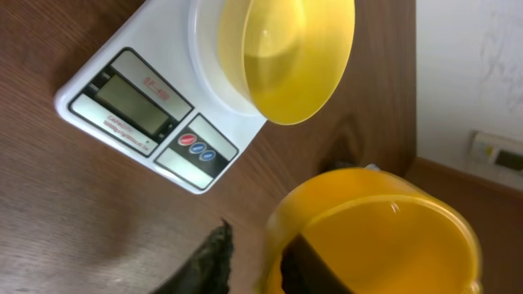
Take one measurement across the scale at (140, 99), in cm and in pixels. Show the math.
True size ~ 15.1 cm
Opposite edges: (116, 32), (240, 154)
Size in pixels = sqrt((240 - 116)**2 + (154 - 32)**2) = 174 px
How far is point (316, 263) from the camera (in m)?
0.068
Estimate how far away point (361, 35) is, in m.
0.395
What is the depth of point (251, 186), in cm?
34.3
